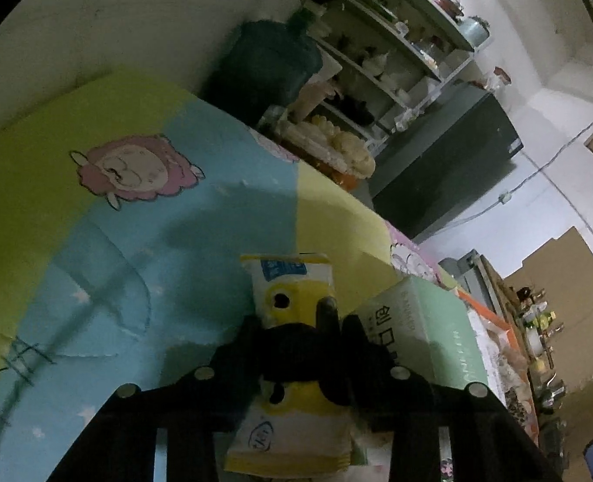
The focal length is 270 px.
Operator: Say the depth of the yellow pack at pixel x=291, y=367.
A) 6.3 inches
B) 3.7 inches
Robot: B
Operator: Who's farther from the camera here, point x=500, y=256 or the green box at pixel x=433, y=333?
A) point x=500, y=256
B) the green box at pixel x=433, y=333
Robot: A
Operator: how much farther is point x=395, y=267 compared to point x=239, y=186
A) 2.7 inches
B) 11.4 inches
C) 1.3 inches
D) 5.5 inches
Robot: A
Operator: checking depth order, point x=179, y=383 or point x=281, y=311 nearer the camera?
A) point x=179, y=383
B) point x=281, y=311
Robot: A
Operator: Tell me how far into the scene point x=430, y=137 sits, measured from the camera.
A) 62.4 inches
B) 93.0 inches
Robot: A
